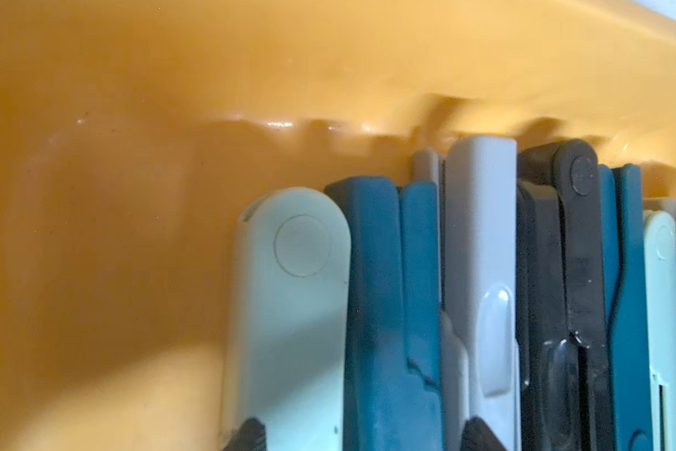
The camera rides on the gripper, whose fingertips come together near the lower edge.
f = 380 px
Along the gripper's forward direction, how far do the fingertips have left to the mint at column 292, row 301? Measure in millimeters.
21mm
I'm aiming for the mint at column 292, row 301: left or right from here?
left
